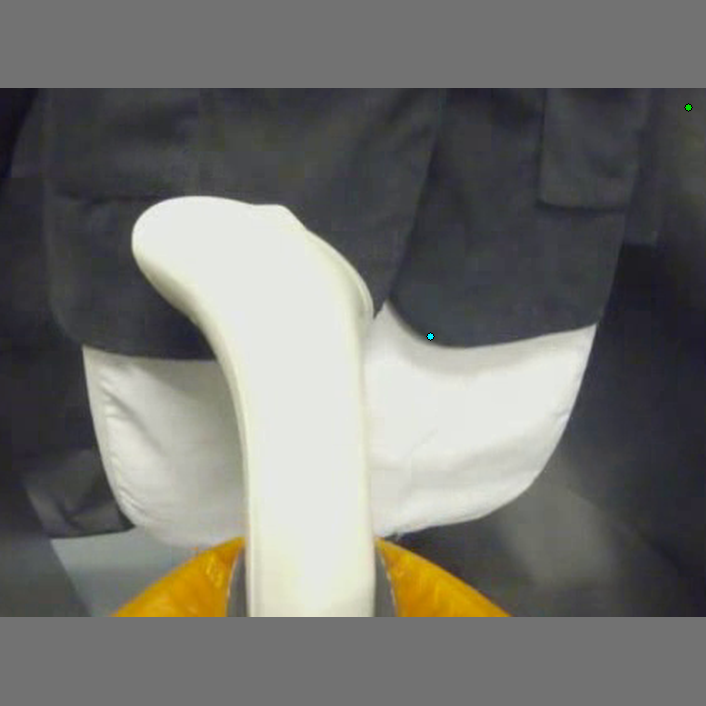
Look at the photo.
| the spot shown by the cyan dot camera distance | 28.7 cm |
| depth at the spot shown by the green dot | 41.7 cm |
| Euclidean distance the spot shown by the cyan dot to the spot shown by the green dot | 43.9 cm |
